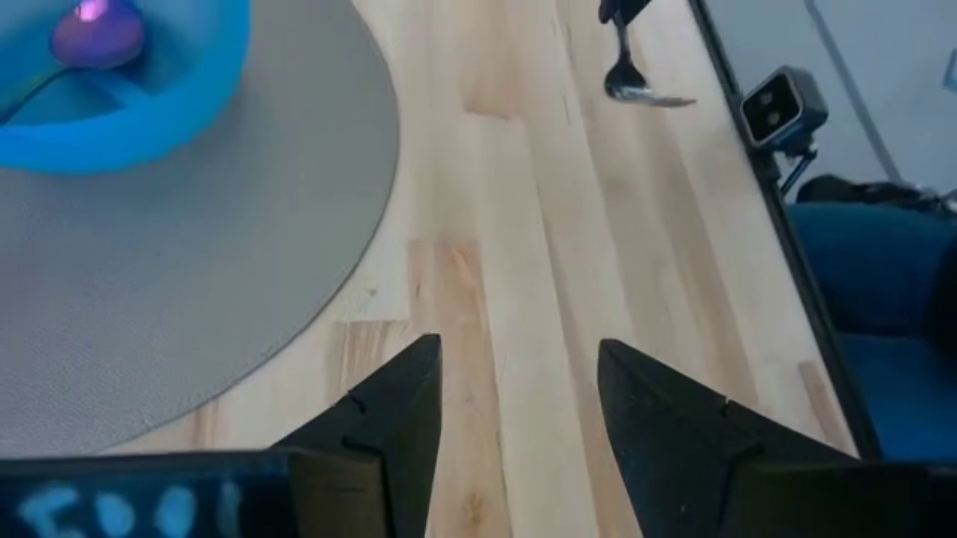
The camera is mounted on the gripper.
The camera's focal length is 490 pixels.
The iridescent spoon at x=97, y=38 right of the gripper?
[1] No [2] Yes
[1] No
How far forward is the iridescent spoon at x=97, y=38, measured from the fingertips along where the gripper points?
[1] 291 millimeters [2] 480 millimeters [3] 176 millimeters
[3] 176 millimeters
